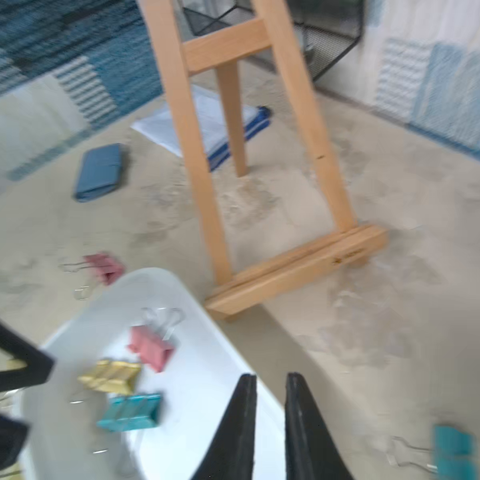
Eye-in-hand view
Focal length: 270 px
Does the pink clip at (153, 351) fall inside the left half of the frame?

yes

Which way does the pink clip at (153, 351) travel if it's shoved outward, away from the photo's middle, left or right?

left

